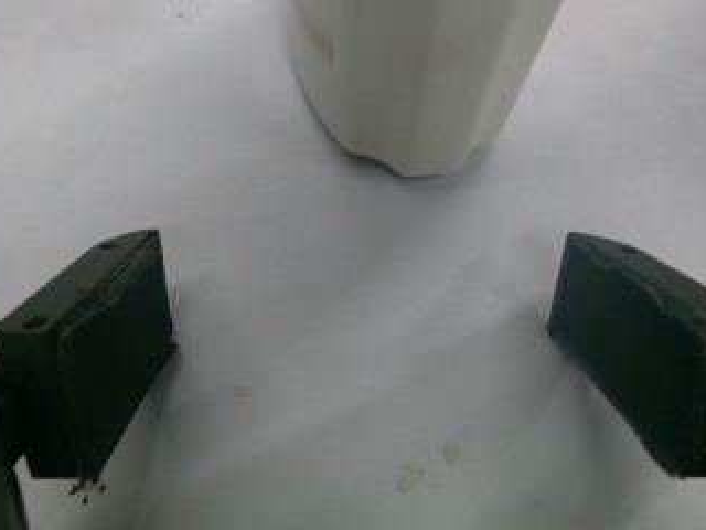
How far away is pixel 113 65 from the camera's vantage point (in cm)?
13.2

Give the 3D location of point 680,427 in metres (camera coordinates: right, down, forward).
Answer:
(0.045, 0.022, 0.068)

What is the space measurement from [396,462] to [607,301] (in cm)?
4.8

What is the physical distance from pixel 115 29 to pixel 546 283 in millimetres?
138

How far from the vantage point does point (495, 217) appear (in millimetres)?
117

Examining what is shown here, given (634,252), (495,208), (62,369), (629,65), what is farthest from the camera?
(629,65)

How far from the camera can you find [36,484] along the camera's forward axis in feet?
0.28

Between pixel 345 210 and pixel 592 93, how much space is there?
0.08m

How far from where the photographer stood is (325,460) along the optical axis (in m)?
0.09

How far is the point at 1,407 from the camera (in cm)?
5.9

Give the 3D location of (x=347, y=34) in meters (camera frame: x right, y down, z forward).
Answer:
(-0.001, -0.044, 0.090)

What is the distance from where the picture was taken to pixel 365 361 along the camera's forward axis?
0.329 ft

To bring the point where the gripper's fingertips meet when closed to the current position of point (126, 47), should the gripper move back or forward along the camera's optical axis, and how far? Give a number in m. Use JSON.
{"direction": "forward", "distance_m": 0.023}

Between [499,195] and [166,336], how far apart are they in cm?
8.4

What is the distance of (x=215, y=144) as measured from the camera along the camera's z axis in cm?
12.2

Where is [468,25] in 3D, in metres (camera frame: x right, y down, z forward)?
(0.020, -0.041, 0.082)

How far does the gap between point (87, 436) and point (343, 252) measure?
63 millimetres

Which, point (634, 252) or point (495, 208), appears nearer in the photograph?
point (634, 252)

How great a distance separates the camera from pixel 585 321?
3.40 inches

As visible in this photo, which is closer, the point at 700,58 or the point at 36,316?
the point at 36,316

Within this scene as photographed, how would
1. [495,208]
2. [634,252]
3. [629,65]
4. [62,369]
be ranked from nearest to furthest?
[62,369]
[634,252]
[495,208]
[629,65]

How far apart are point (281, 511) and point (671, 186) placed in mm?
121

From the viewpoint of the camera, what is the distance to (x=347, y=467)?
9.1 cm

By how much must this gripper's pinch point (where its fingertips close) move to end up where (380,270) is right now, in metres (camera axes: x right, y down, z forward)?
(0.001, -0.001, -0.002)

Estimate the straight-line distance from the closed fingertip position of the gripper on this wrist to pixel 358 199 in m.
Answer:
0.02

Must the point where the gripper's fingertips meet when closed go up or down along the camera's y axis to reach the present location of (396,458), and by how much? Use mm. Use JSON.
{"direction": "down", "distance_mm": 35}

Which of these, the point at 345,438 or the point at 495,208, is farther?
the point at 495,208
